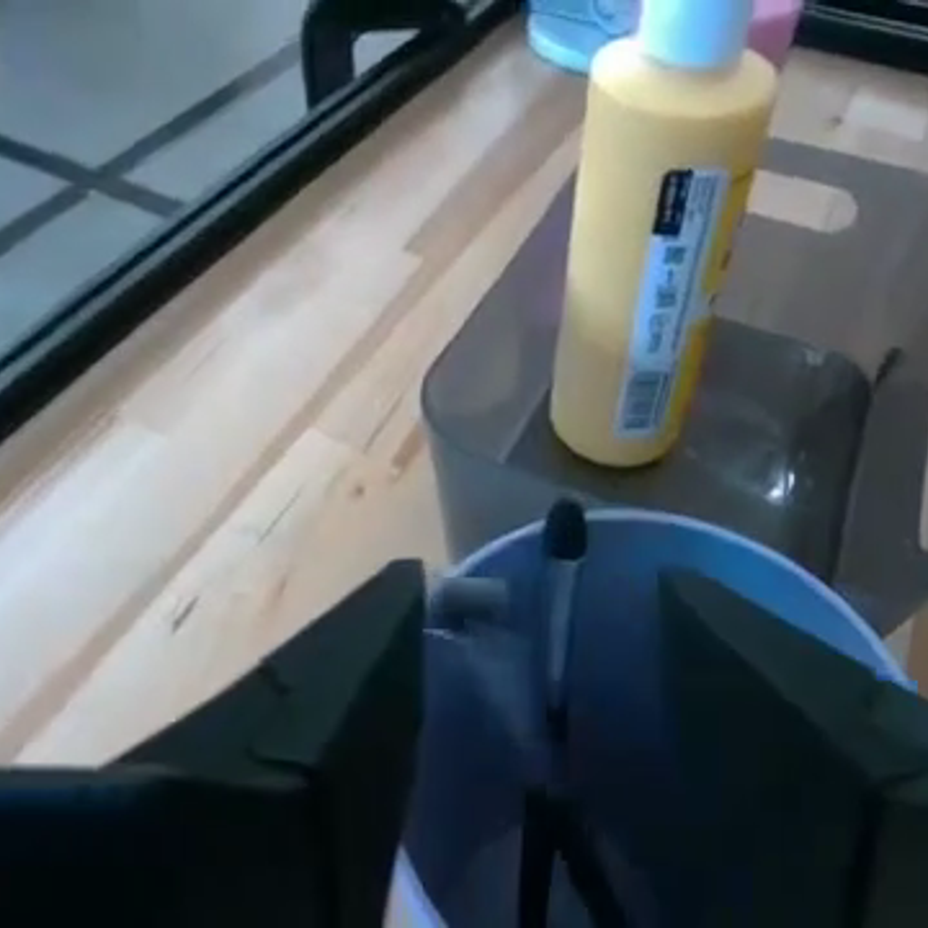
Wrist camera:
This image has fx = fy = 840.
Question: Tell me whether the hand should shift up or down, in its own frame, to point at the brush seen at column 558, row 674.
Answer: down

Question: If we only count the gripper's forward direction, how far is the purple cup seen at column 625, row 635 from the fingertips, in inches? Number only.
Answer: 1.3

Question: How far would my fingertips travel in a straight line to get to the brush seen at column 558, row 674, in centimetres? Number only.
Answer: 3.9

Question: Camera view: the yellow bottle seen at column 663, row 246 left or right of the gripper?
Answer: right

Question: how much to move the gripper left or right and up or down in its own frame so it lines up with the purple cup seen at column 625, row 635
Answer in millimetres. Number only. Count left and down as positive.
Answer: -17, 23

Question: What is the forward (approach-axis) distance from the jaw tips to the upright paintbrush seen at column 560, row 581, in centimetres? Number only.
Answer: 2.6

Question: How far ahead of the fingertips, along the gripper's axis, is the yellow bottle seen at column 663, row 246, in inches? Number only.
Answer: 5.7

